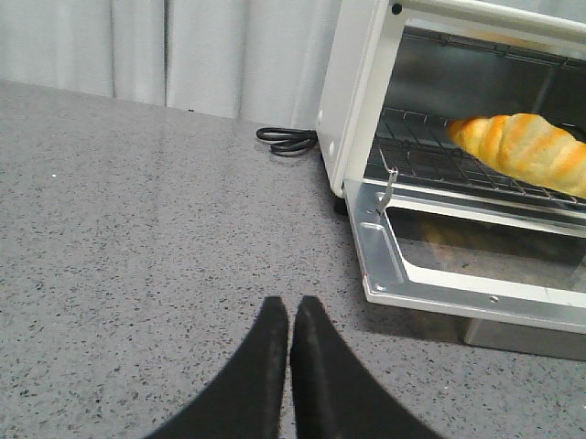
How do pixel 276,303 and pixel 110,371 compare, which is closer to the camera?

Pixel 276,303

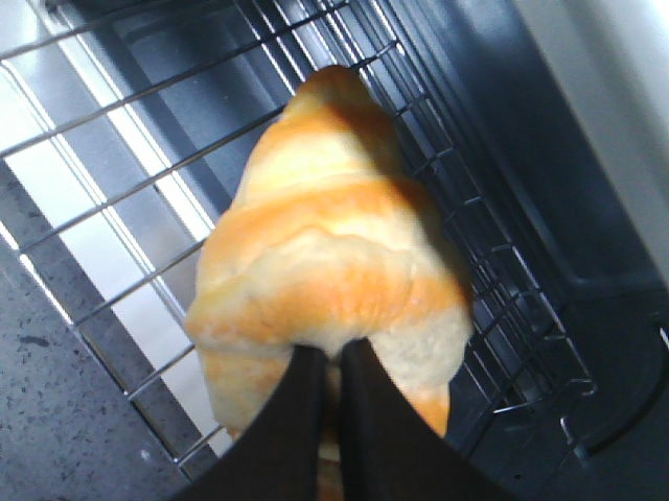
How do pixel 417,373 and pixel 235,71 compare, which is closer to the camera?

Pixel 417,373

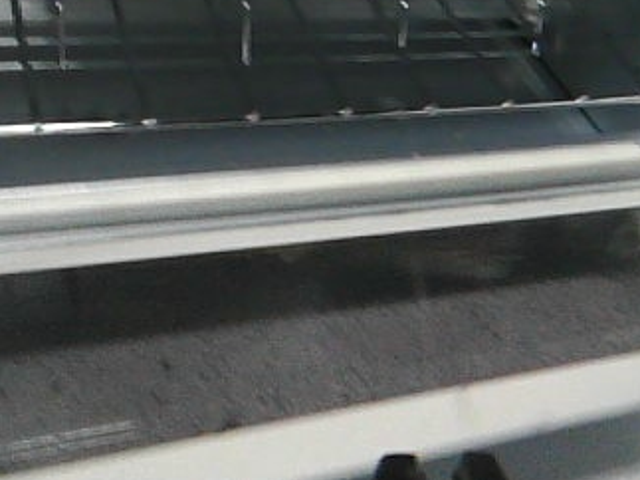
How do pixel 440,163 and pixel 490,56 compare, which is closer to the camera?

Pixel 440,163

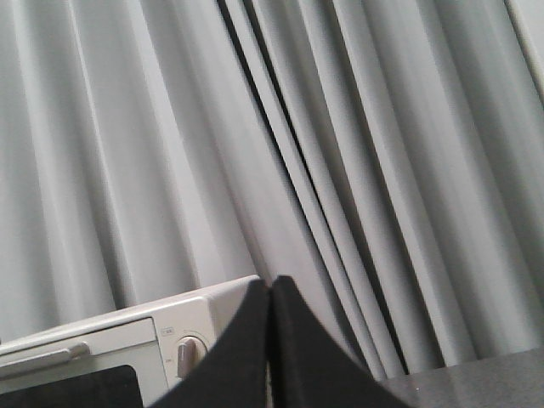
How do pixel 129,52 and pixel 475,347 compare, which is closer to the camera?

Pixel 475,347

